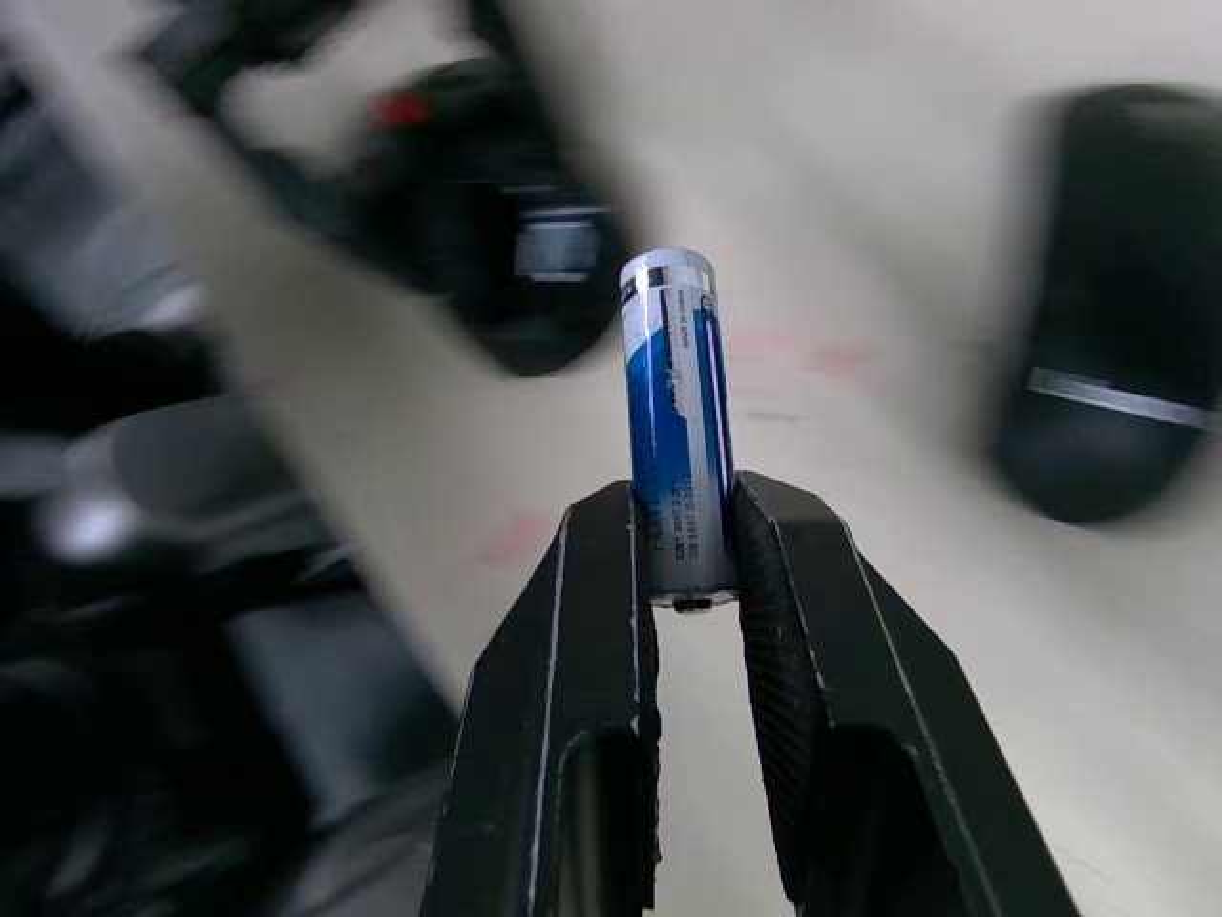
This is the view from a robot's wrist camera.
Quick check: width of the battery? Give it in centimetres. Return JSON.
Answer:
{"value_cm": 1.3}
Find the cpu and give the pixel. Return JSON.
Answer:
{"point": null}
